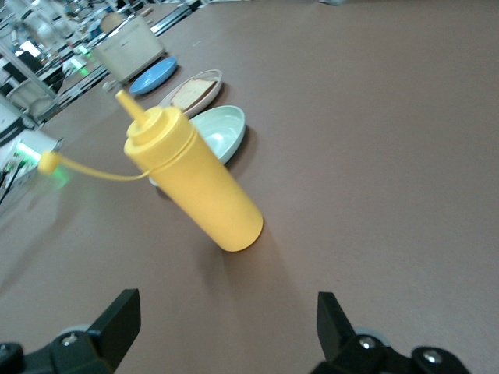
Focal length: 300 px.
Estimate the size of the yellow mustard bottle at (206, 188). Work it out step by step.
True span ≈ 20.0 cm
Opposite edges: (117, 93), (255, 240)
Apparent span = √((255 − 117)² + (240 − 93)²) = 202 px
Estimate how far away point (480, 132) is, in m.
0.293
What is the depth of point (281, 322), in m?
0.266
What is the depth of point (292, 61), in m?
0.616
